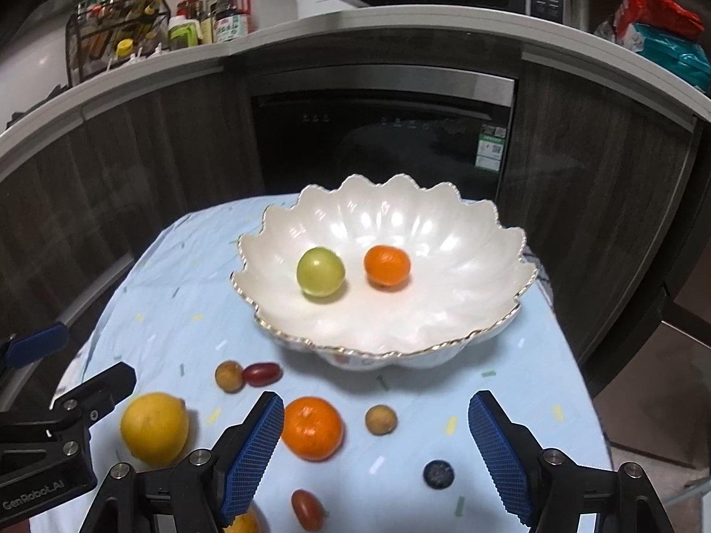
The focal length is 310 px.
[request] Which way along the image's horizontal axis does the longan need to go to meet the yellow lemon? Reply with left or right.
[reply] left
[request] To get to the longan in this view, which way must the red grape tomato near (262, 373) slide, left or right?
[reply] right
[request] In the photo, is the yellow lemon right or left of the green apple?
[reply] left
